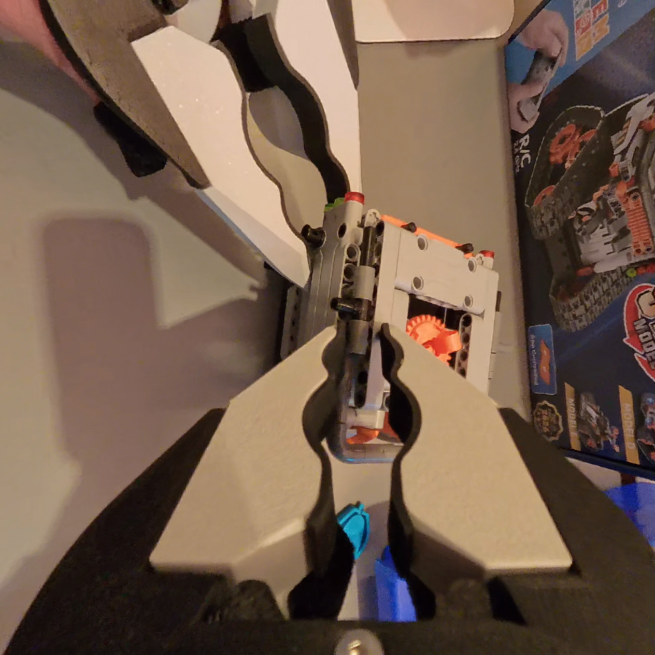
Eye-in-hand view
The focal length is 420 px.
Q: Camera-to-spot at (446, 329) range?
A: about 17.5 cm
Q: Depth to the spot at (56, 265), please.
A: about 23.4 cm
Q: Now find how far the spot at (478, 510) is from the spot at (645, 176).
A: about 24.9 cm
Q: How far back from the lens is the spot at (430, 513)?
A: about 6.7 cm
